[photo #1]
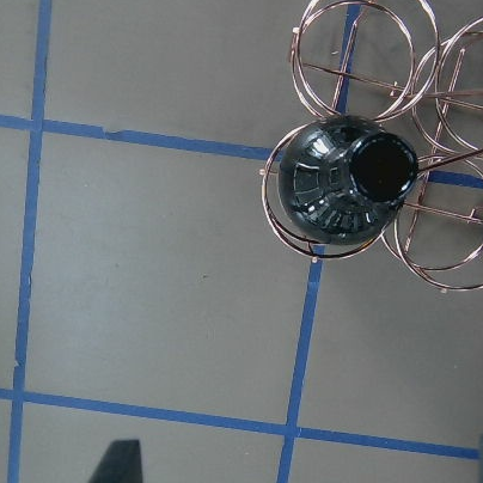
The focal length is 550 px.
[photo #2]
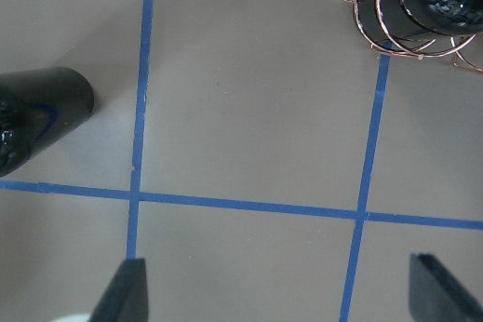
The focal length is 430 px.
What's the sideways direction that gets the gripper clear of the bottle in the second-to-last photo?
left

